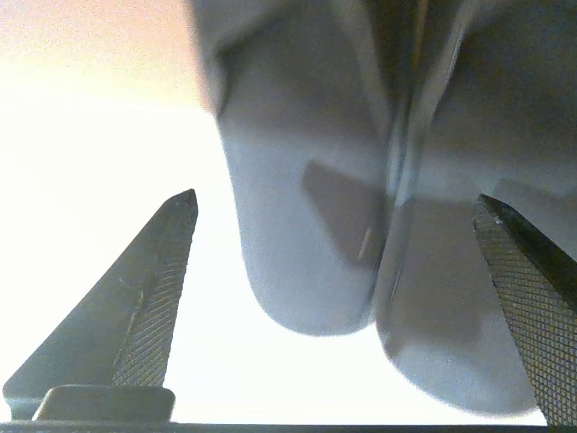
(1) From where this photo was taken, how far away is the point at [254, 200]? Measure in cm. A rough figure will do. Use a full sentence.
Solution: From the lens, the point at [254, 200] is about 18cm away.
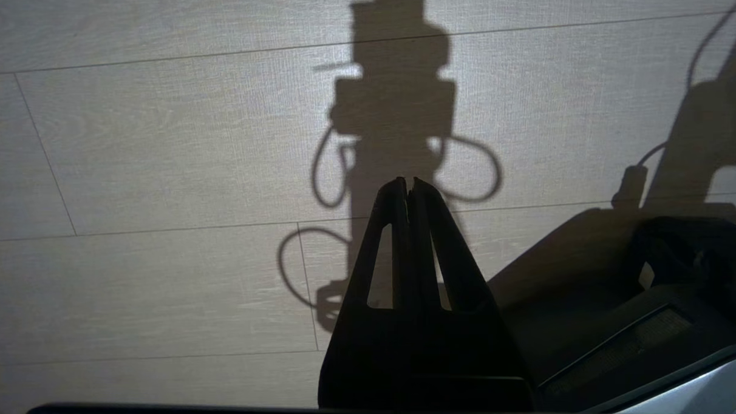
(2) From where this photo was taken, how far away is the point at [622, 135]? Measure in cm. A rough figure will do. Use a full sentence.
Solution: From the lens, the point at [622, 135] is about 44cm away.
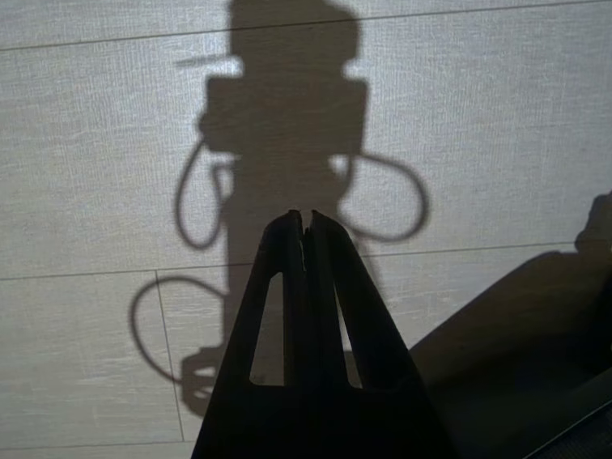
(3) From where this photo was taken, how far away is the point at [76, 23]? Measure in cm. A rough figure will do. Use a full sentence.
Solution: From the lens, the point at [76, 23] is about 40cm away.
